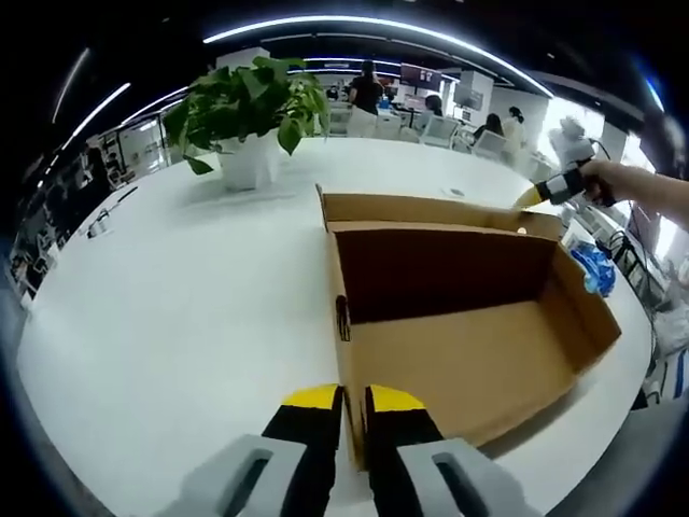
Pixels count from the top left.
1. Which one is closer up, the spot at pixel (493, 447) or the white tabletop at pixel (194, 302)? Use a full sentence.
Comparing the spot at pixel (493, 447) and the white tabletop at pixel (194, 302), the smaller distance from the camera belongs to the spot at pixel (493, 447).
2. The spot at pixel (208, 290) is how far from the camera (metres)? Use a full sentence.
The distance from the camera to the spot at pixel (208, 290) is 0.23 m.
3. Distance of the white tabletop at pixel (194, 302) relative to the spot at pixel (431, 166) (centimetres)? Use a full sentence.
A straight line from the spot at pixel (431, 166) to the white tabletop at pixel (194, 302) would be 71 cm long.
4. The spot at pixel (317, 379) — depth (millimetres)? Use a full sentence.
The depth of the spot at pixel (317, 379) is 176 mm.
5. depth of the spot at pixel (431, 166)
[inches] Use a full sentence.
The spot at pixel (431, 166) is at a depth of 25 in.
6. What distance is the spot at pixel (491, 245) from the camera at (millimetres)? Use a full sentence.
The z-distance from the camera to the spot at pixel (491, 245) is 187 mm.
